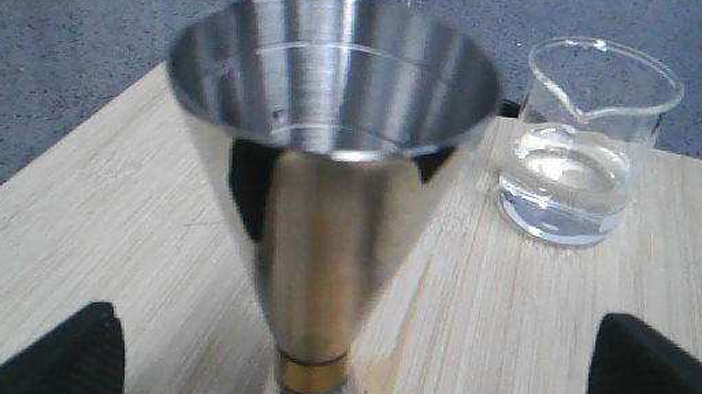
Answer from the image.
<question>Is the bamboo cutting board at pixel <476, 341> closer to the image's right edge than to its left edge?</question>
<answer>yes</answer>
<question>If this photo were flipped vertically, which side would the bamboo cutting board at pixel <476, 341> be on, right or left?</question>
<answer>right</answer>
